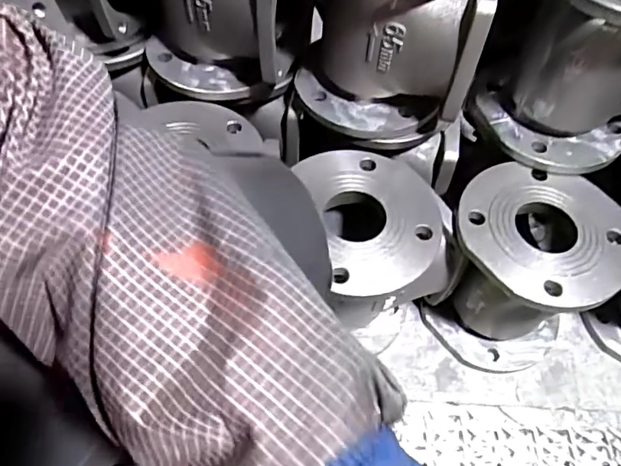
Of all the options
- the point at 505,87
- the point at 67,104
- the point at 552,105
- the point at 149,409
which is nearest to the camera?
the point at 149,409

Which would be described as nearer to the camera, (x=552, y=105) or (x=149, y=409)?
(x=149, y=409)

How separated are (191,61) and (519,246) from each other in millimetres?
421

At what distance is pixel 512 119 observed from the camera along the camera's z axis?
0.60 metres

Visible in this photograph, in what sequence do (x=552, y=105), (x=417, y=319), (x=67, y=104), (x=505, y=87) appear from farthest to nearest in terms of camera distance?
(x=417, y=319), (x=505, y=87), (x=552, y=105), (x=67, y=104)

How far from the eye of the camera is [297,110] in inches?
25.43

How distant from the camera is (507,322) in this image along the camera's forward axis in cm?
61.0

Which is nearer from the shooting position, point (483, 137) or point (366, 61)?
point (366, 61)

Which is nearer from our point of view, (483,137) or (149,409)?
(149,409)

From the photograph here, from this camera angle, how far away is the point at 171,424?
0.15 m

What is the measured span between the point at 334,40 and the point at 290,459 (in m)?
0.54

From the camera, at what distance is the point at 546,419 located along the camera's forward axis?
1.435 ft

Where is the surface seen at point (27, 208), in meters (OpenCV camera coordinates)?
(-0.090, -0.008, 0.171)

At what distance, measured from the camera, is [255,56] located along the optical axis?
591 millimetres

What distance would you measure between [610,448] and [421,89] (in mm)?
366

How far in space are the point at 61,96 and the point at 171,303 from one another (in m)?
0.08

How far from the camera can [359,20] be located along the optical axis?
1.758 feet

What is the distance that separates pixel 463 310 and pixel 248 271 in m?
0.53

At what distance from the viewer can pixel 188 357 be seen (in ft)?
0.54

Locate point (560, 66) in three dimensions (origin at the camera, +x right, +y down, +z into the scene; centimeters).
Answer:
(24.3, -16.1, 51.6)

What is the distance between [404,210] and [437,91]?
0.12 meters

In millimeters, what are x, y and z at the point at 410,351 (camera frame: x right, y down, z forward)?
(127, 151, 676)

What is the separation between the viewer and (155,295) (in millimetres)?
172
